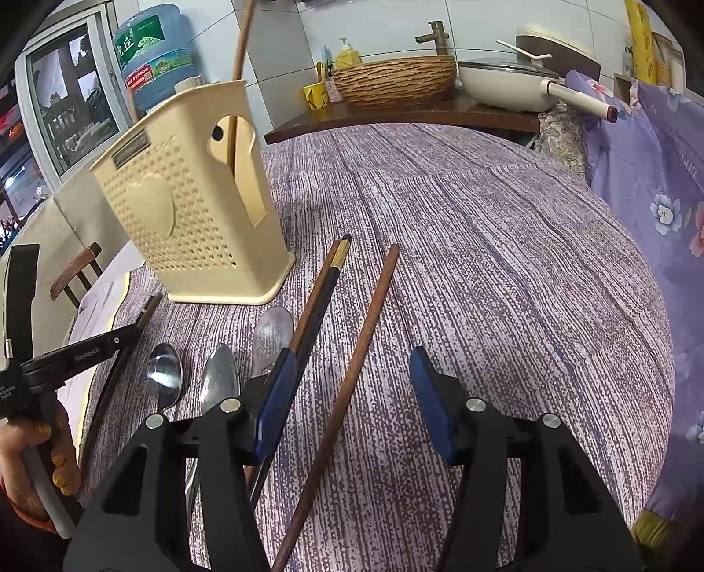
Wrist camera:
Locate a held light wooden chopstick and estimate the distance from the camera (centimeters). Not in this picture.
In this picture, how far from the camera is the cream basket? Approximately 14.1cm.
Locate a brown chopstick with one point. (352,378)
